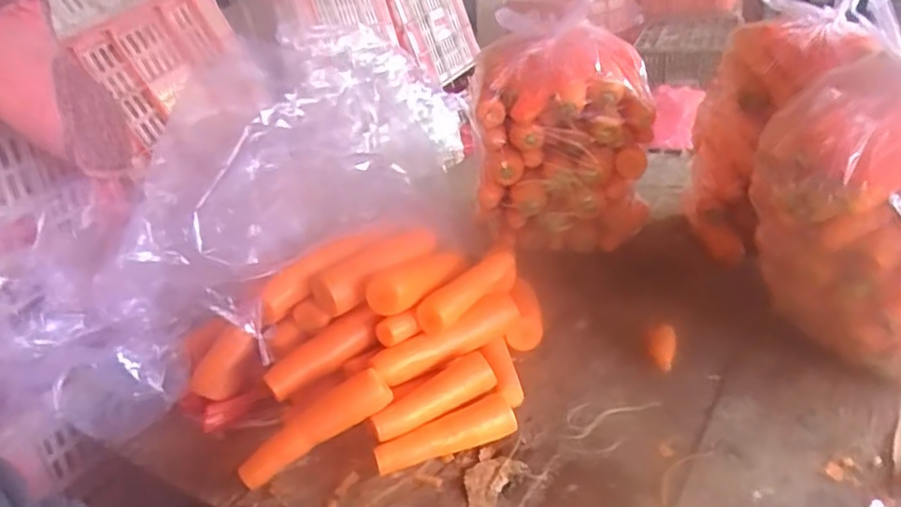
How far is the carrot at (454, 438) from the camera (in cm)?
67.9
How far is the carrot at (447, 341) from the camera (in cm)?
74.4
